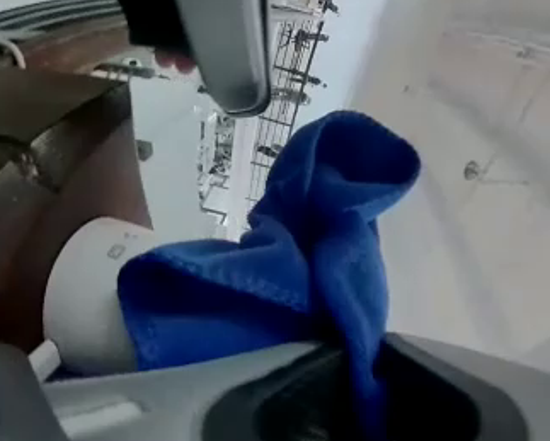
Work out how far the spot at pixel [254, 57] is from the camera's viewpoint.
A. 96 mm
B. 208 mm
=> A. 96 mm
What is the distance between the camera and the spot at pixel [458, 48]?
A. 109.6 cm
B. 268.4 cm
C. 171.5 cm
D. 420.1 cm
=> B. 268.4 cm
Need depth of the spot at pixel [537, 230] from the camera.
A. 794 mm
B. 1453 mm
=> B. 1453 mm
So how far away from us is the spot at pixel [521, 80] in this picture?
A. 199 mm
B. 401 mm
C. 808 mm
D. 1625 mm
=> D. 1625 mm
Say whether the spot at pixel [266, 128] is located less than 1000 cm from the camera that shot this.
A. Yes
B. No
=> A. Yes
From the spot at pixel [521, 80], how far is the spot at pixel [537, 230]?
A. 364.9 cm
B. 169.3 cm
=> B. 169.3 cm
